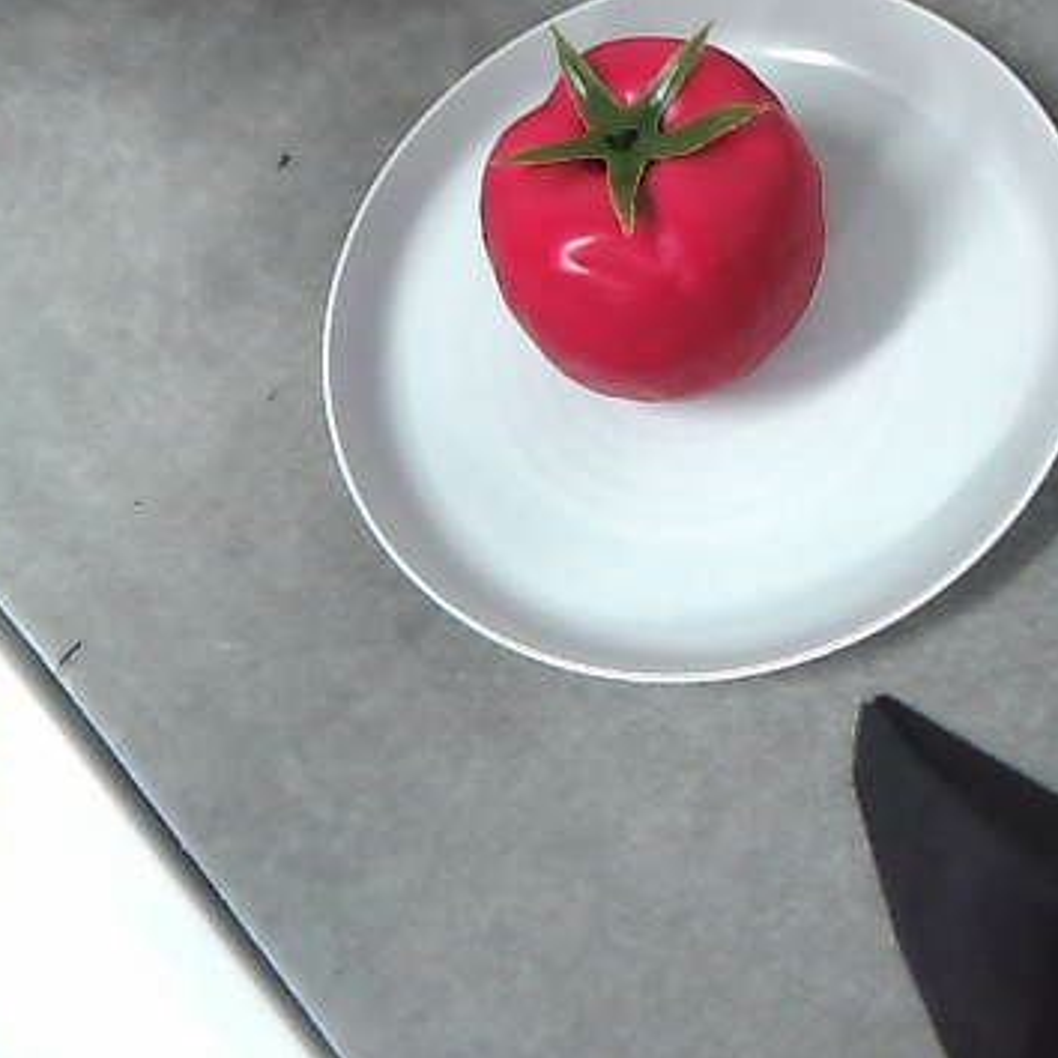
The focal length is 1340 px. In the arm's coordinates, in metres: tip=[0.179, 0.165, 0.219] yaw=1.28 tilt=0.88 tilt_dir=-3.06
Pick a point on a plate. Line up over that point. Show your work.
Plate: pixel (739, 530)
Spot straight below the gripper: (787, 919)
Gap right in the picture ≈ -0.001 m
Gap up in the picture ≈ 0.086 m
Picture right, in the arm's axes = (cos(yaw), sin(yaw)) = (cos(1.28), sin(1.28)) = (0.287, 0.958)
Picture up, in the arm's axes = (-sin(yaw), cos(yaw)) = (-0.958, 0.287)
Move = gap right * picture right + gap up * picture up = -0.001 * (0.287, 0.958) + 0.086 * (-0.958, 0.287) = (-0.083, 0.024) m
Target = tip + move = (0.179, 0.165) + (-0.083, 0.024) = (0.096, 0.189) m
Length of the move = sqrt((-0.083)^2 + 0.024^2) = 0.086 m
Lined up already (within 0.02 m)? 0.086 >= 0.02, so no
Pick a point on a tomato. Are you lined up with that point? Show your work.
Tomato: pixel (653, 201)
Spot straight below the gripper: (787, 919)
Gap right in the picture ≈ -0.002 m
Gap up in the picture ≈ 0.137 m
Picture right, in the arm's axes = (cos(yaw), sin(yaw)) = (cos(1.28), sin(1.28)) = (0.287, 0.958)
Picture up, in the arm's axes = (-sin(yaw), cos(yaw)) = (-0.958, 0.287)
Move = gap right * picture right + gap up * picture up = -0.002 * (0.287, 0.958) + 0.137 * (-0.958, 0.287) = (-0.132, 0.037) m
Target = tip + move = (0.179, 0.165) + (-0.132, 0.037) = (0.047, 0.202) m
Length of the move = sqrt((-0.132)^2 + 0.037^2) = 0.137 m
Lined up (within 0.02 m)? 0.137 >= 0.02, so no
